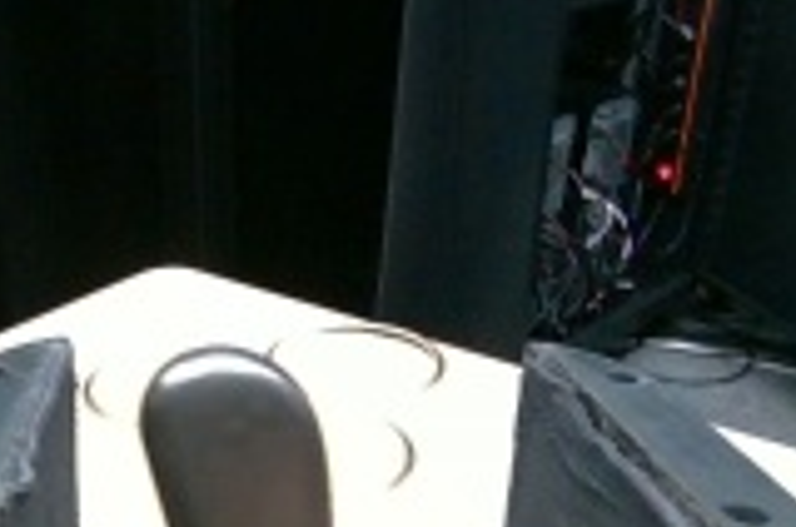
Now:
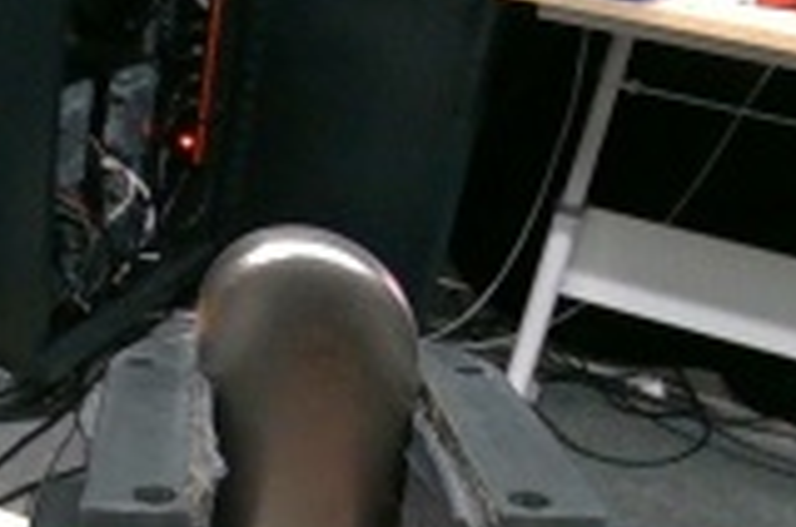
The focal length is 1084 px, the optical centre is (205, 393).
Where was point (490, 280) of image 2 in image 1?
out of view
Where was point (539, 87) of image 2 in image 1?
out of view
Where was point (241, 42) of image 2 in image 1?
[726, 70]
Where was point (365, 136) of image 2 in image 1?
out of view
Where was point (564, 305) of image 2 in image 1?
out of view
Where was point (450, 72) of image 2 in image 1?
out of view
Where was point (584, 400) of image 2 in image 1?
out of view
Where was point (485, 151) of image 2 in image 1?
out of view
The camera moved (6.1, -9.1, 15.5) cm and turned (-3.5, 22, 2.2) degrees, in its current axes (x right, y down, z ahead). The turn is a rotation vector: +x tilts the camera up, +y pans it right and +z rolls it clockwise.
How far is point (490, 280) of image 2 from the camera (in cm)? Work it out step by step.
In image 1: out of view, so can't triangulate
Estimated depth ≈ 191.9 cm
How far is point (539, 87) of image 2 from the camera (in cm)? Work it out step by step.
In image 1: out of view, so can't triangulate
Estimated depth ≈ 175.6 cm
